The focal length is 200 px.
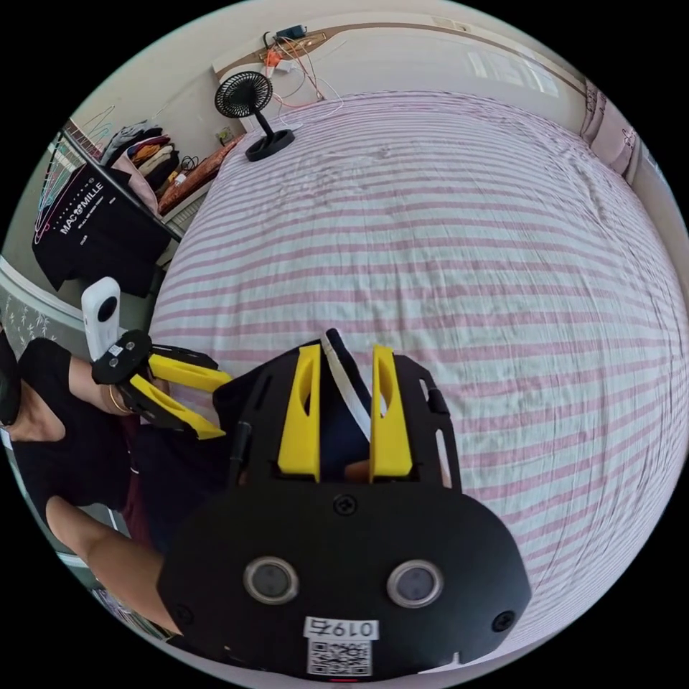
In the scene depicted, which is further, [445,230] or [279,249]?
[279,249]

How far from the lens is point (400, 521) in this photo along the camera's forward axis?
41mm

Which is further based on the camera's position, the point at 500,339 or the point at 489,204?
the point at 489,204

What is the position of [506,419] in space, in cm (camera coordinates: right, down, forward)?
(19.9, 8.7, 19.5)

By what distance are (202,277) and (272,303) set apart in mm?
263

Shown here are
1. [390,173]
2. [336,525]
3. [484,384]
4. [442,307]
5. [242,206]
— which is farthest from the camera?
[242,206]

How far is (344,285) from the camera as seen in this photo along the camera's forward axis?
294 mm

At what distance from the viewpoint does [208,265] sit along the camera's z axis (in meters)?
0.405

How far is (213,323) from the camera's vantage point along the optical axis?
0.351 metres

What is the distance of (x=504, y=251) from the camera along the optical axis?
0.243 metres

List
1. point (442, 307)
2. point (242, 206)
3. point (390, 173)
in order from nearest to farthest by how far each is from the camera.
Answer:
point (442, 307), point (390, 173), point (242, 206)

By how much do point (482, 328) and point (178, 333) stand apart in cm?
59.3

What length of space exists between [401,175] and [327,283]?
312mm

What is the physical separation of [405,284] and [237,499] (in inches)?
11.46

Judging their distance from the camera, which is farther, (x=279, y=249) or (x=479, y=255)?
(x=279, y=249)

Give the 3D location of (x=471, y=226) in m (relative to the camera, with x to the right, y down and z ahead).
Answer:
(0.212, -0.209, 0.267)

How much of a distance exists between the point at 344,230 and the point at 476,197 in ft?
0.899

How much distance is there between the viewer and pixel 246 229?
404mm

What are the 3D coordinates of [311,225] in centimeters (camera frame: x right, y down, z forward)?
(-6.9, -24.0, 34.3)

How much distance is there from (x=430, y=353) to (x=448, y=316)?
5.7 cm

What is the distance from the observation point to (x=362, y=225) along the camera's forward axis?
316mm

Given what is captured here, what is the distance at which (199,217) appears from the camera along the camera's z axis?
1.656ft

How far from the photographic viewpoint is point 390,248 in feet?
0.960
